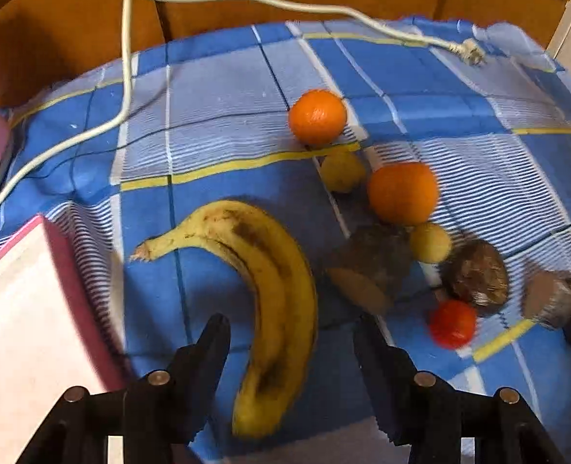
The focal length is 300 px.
1. Is it the spot at <497, 119> or the spot at <52, 241> that's closer to the camera?
the spot at <52, 241>
2. Please give distance of the spot at <512, 371> from the spot at <133, 93>.
35.6 centimetres
3. The spot at <74, 433> from the spot at <166, 239>, distance?
11.6 centimetres
4. Is the spot at <133, 93> at less than 50 centimetres from the camera? (Y/N)
Y
5. Tell me the distance from the viewpoint to the spot at <166, 239>.
15.3 centimetres
6. Need the farther of the spot at <458, 405> and the spot at <512, 371> from the camera.
the spot at <512, 371>
